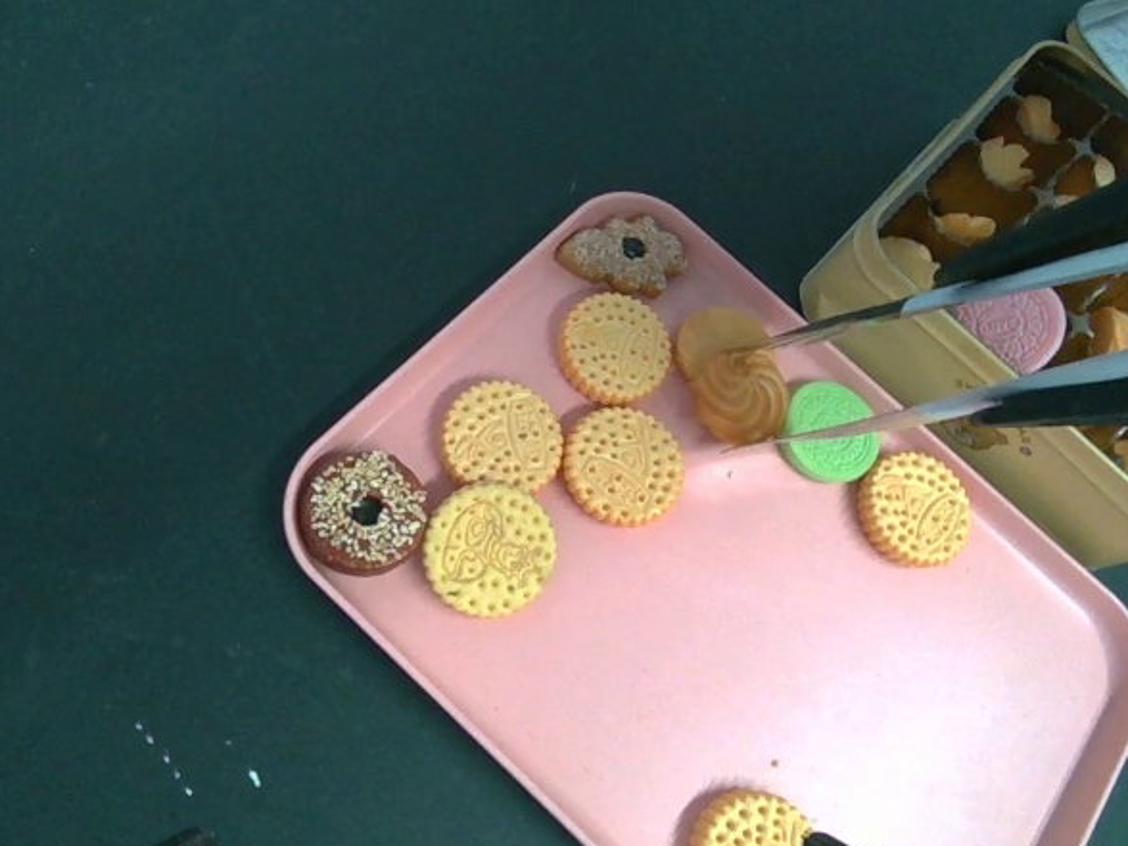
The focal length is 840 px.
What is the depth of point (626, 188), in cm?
38.1
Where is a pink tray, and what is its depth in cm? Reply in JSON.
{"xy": [729, 653], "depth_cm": 31.3}
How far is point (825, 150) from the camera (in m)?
0.413
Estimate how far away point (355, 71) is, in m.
0.374
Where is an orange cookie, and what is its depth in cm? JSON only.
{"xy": [910, 490], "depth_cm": 34.0}
